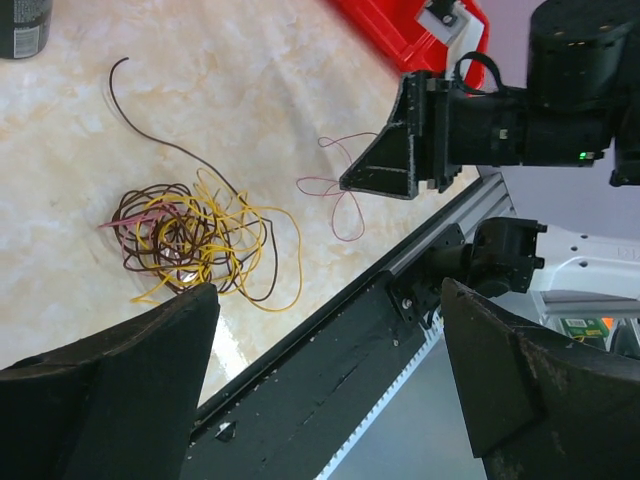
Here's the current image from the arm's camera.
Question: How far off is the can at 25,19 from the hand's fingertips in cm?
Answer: 26.4

